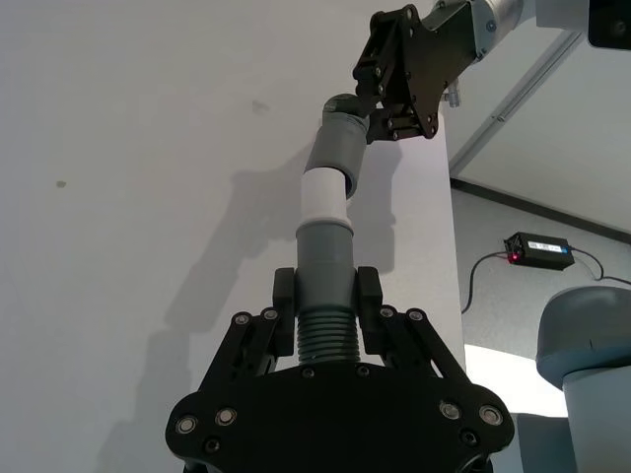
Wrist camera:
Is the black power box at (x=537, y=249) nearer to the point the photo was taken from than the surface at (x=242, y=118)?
no

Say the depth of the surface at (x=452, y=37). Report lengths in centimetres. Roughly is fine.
28 centimetres

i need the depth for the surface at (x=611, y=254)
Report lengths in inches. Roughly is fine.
67 inches

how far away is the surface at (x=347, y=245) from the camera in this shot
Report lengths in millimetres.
179 millimetres

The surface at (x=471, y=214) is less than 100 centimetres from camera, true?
no

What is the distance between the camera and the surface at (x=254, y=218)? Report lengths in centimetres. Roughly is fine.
32 centimetres

